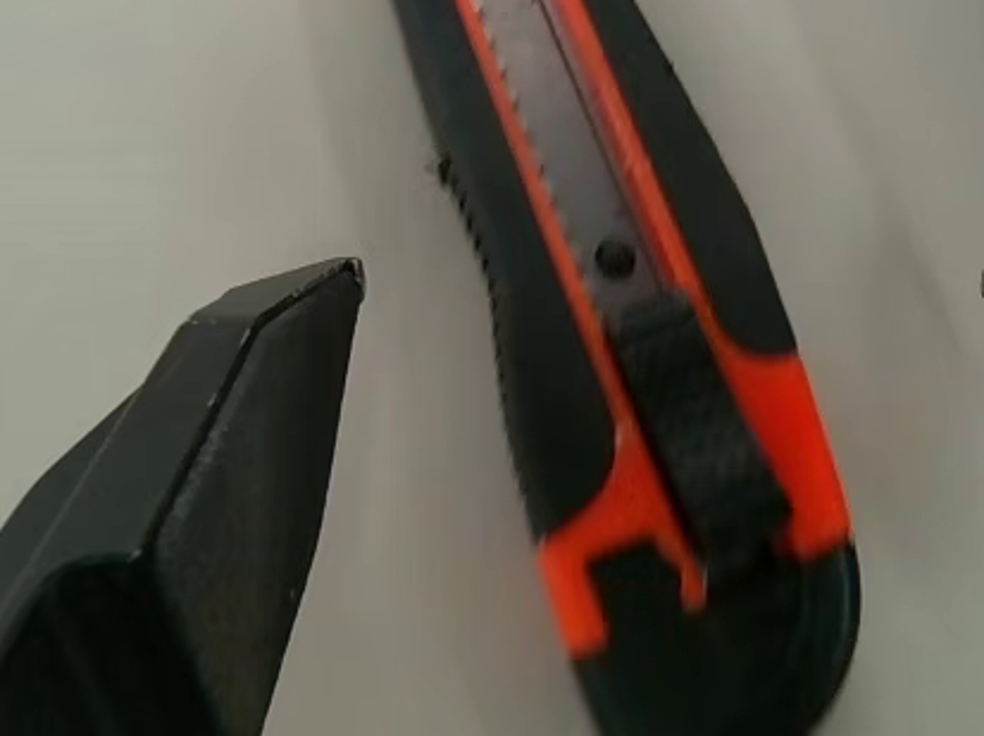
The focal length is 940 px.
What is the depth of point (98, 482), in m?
0.06
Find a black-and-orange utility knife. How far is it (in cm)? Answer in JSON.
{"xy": [689, 520], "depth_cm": 10.9}
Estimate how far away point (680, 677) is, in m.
0.11
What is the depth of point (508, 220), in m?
0.12
